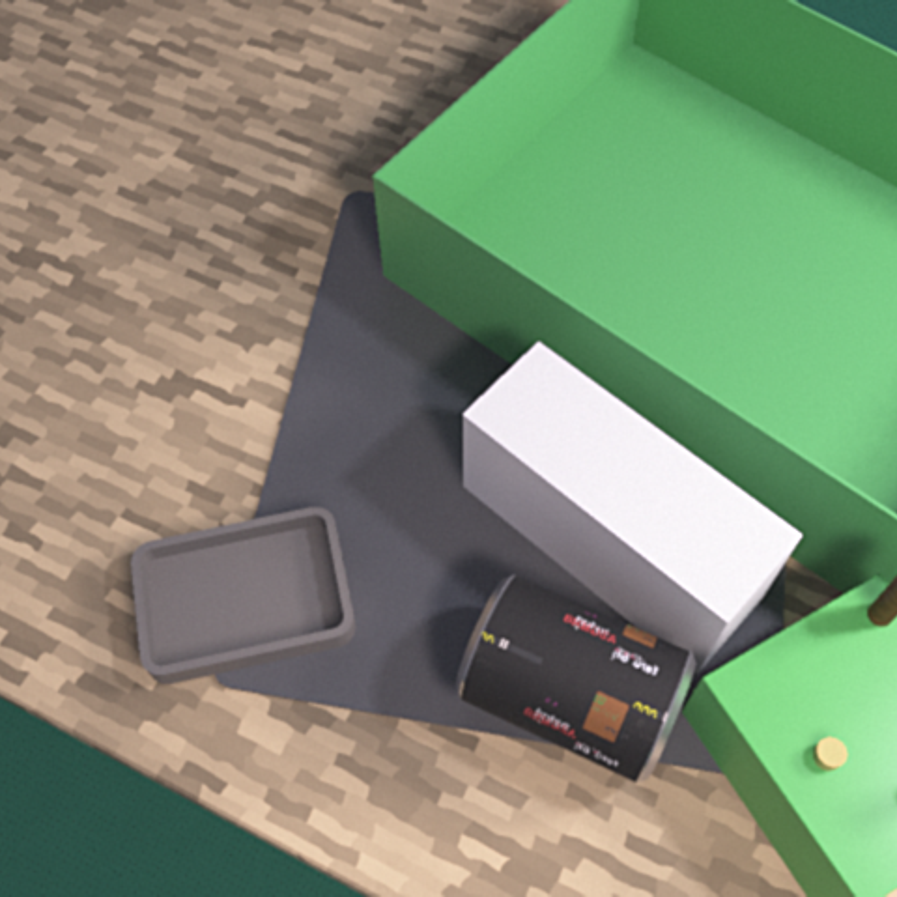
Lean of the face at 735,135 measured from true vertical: 90°
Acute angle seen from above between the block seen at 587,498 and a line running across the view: 43°
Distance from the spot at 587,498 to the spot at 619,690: 4.0 inches
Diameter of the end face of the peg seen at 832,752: 0.6 inches
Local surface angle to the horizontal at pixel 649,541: 0°
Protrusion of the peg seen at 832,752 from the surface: 0.3 inches
